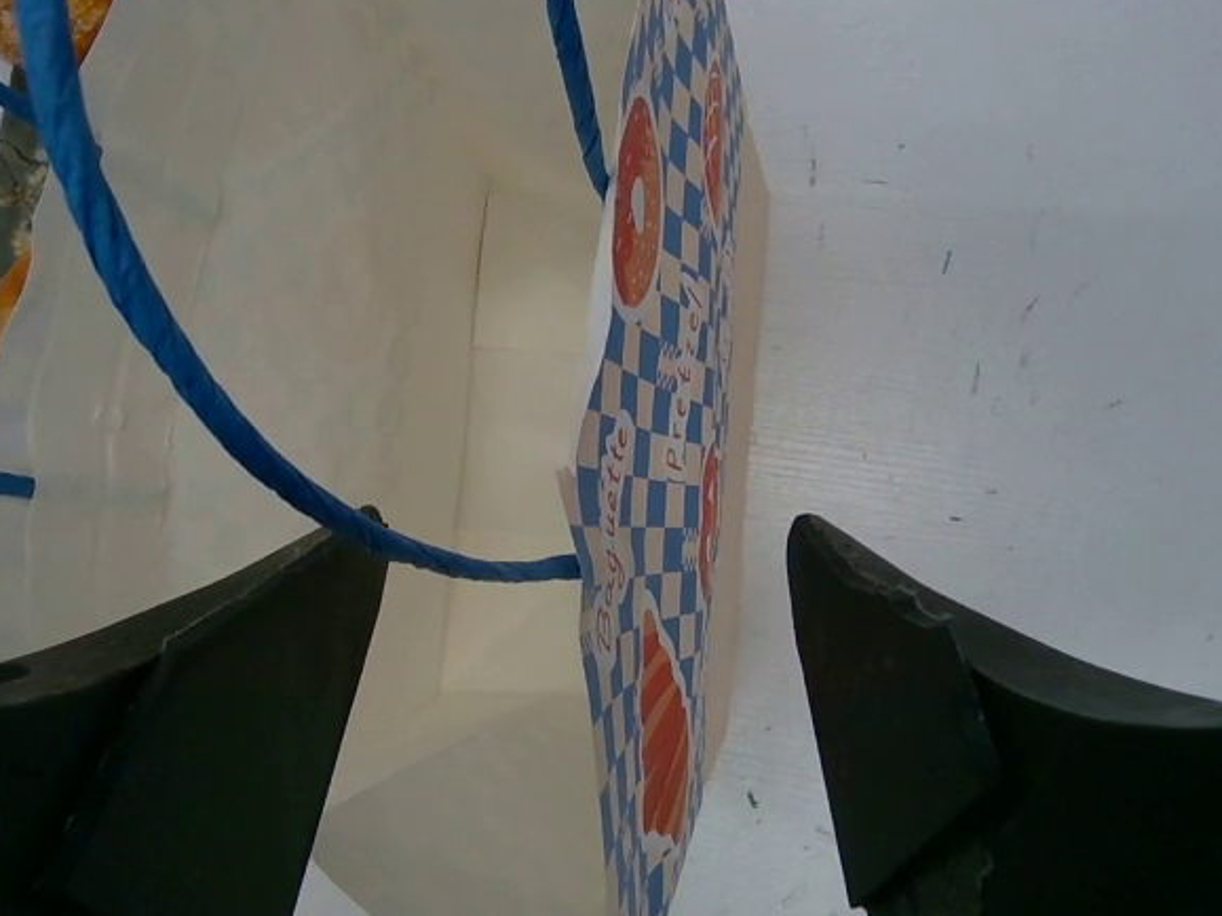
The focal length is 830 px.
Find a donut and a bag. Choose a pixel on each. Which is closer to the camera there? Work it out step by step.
Donut: at (640, 205), depth ≈ 17.7 cm
Bag: at (361, 210), depth ≈ 28.7 cm
Depths: 17.7 < 28.7
Closer: donut
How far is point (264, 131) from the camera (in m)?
0.23
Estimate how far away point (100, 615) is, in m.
0.19
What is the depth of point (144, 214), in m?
0.20
